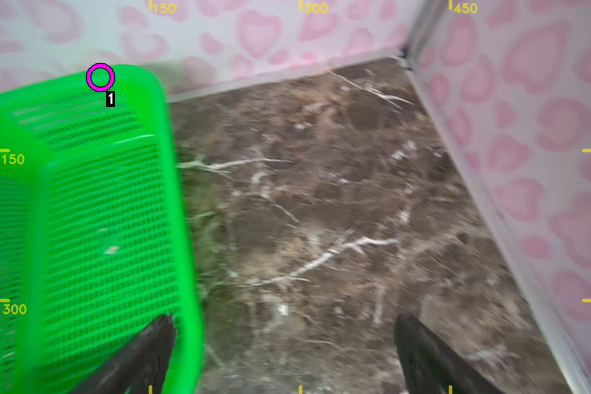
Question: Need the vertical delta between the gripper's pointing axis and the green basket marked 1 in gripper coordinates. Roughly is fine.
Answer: 8 cm up.

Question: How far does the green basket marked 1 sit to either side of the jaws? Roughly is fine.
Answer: 23 cm to the left, roughly.

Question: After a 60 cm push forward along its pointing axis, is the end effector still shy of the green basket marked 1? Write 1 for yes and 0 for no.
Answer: 0

